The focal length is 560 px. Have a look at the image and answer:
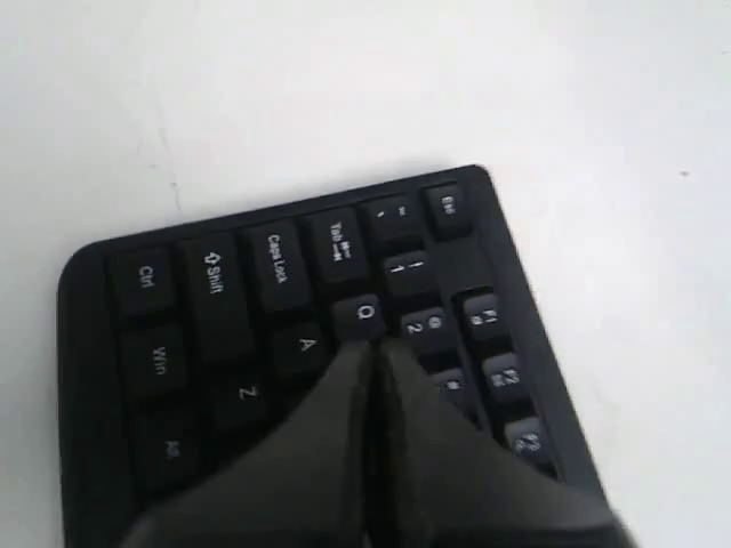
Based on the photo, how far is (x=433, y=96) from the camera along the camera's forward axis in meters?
0.218

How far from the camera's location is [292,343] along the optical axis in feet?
0.529

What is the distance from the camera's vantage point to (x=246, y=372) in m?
0.157

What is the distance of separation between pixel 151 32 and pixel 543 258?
0.538ft

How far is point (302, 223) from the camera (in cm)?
17.3

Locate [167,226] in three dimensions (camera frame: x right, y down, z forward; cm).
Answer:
(-6.5, -0.8, 18.5)

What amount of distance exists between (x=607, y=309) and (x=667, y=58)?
0.119 metres

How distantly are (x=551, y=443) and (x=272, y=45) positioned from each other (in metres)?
0.167

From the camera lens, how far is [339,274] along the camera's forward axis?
0.553 ft

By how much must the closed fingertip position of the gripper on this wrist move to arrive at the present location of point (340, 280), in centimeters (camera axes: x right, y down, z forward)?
(-0.9, -2.5, 4.8)

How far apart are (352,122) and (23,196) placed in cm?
11.2

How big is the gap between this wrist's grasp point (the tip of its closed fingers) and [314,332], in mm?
47

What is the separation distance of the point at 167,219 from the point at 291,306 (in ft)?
0.182

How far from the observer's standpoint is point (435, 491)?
0.200ft

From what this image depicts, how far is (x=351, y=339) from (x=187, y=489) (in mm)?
58

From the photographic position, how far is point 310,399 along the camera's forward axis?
0.088m

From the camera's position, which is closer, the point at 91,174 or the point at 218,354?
the point at 218,354

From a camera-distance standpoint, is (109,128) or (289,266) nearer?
(289,266)

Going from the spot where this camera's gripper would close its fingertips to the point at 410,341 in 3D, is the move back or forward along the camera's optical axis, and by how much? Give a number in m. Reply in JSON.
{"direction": "forward", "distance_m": 0.045}

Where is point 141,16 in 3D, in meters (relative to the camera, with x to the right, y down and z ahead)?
(-0.082, -0.086, 0.208)

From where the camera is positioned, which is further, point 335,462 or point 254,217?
point 254,217

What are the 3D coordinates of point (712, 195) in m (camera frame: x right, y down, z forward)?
(0.136, -0.021, 0.223)

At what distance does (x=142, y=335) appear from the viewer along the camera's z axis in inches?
6.21

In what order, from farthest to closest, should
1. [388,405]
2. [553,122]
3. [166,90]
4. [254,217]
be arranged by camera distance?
[553,122], [166,90], [254,217], [388,405]

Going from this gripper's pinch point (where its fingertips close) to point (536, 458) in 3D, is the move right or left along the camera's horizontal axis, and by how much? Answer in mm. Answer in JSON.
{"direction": "right", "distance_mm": 47}

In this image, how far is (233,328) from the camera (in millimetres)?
160

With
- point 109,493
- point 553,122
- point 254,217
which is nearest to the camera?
point 109,493
